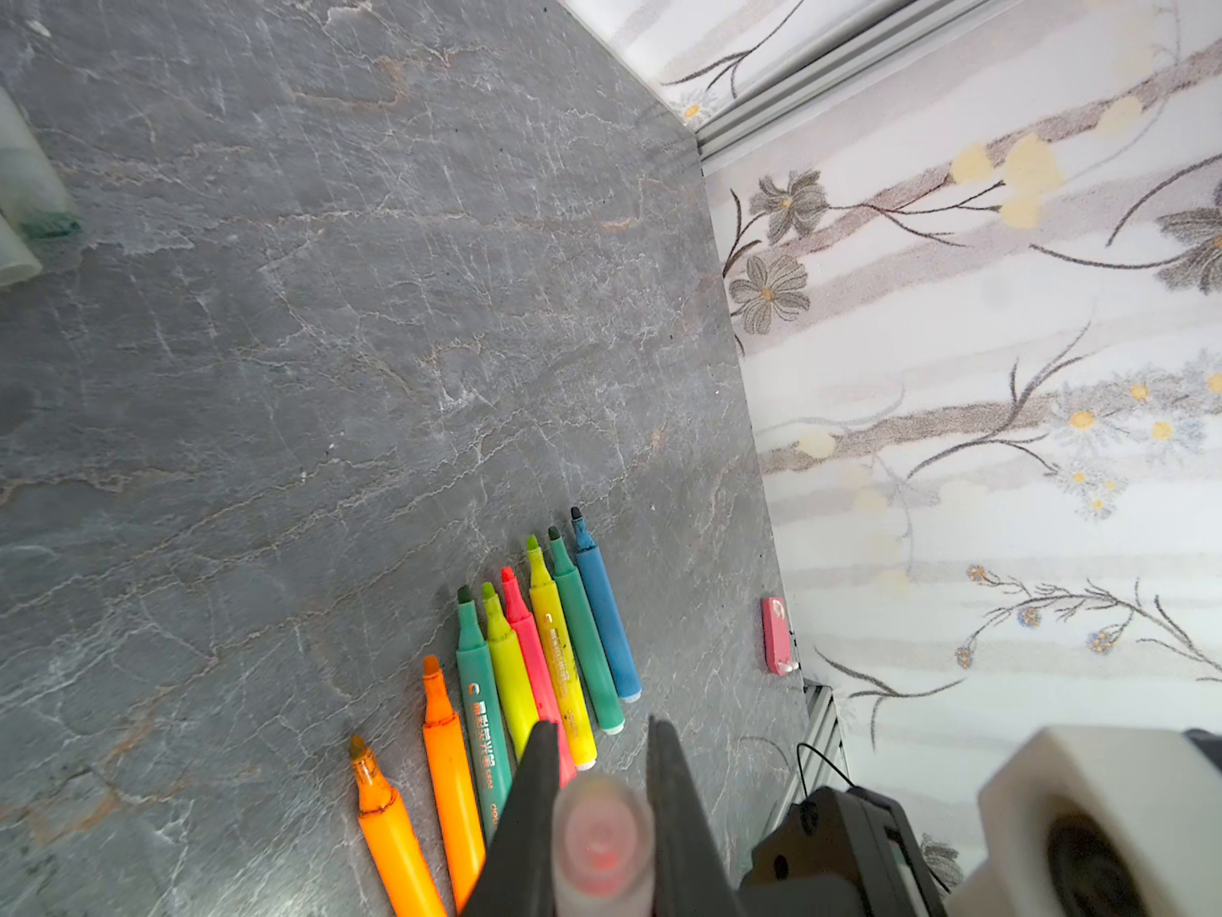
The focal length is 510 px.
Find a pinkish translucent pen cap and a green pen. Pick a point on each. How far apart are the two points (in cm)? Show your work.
Pinkish translucent pen cap: at (601, 813), depth ≈ 7.0 cm
Green pen: at (566, 575), depth ≈ 29.1 cm
Difference across the image ≈ 2.8 cm
Depth difference = 29.1 - 7.0 = 22.1 cm
Total distance = √(difference across the image² + depth difference²) = √(2.8² + 22.1²) = 22.3 cm
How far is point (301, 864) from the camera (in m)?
0.174
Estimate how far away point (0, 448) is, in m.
0.135
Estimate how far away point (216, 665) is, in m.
0.165
